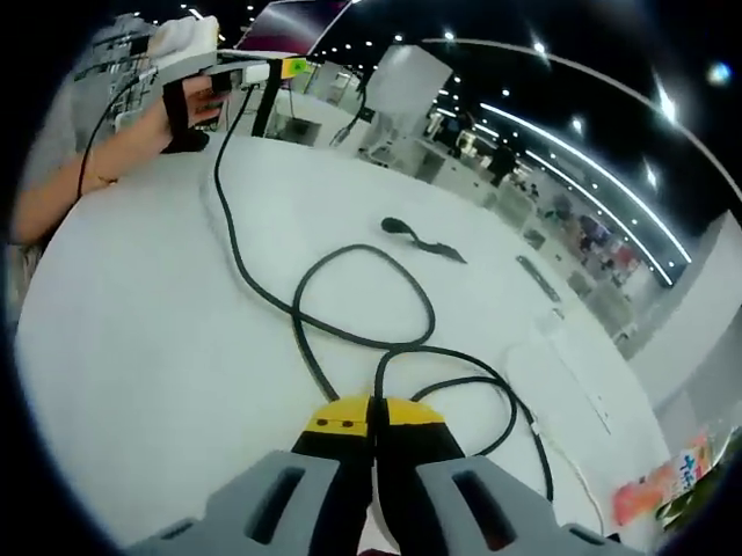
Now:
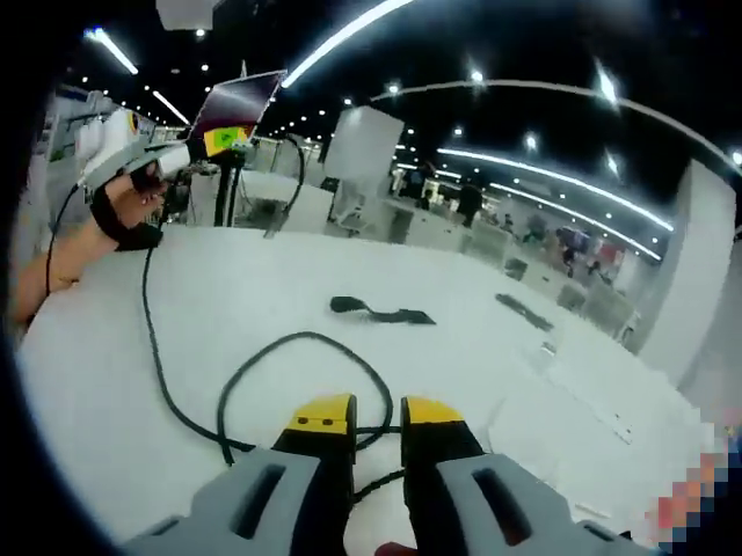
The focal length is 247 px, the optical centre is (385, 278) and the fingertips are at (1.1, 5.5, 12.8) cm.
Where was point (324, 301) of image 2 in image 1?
[373, 221]
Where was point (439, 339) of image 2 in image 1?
[467, 278]
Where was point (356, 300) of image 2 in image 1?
[405, 225]
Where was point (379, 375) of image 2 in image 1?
[425, 292]
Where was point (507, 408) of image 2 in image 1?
[514, 354]
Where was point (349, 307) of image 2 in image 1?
[398, 230]
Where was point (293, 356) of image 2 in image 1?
[354, 265]
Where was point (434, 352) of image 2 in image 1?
[463, 287]
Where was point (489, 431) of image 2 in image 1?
[501, 368]
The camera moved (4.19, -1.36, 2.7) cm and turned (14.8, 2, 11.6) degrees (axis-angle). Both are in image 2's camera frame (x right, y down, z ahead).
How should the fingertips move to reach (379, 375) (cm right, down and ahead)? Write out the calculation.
Match in image 1: (425, 292)
Lens distortion: small
Without the rotation = (425, 292) rotated by (-14.8, -2, -11.6) degrees = (427, 350)
Disparity in x = 427 - 379 = 48 px
Pixels from centre = 427 - 385 = 42 px
Depth = (focal length × move right - pixels from centre × move ahead) / disparity = (247 × 4.19 - 42 × 2.7) / 48 = (1034.93 - 113.4) / 48 = 921.53 / 48 = 19.2 cm
Right of the camera ≈ -0.5 cm
Down from the camera ≈ 8.0 cm
From the fingertips = (right, down, depth) - fingertips = (-0.5, 8.0, 19.2) - (1.1, 5.5, 12.8) = (-1.6, 2.5, 6.4) cm
If I closed now, would that point be between the fingertips? no
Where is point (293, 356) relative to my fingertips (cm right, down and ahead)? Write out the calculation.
Match in image 1: (354, 265)
Lens distortion: too large to triangulate
Depth by eye ≈ 18.1 cm
Right of the camera ≈ -7.4 cm
Down from the camera ≈ 6.3 cm
From the fingertips = (right, down, depth) - fingertips = (-7.4, 6.3, 18.1) - (1.1, 5.5, 12.8) = (-8.5, 0.8, 5.3) cm
If I closed now, would that point be between the fingertips? no
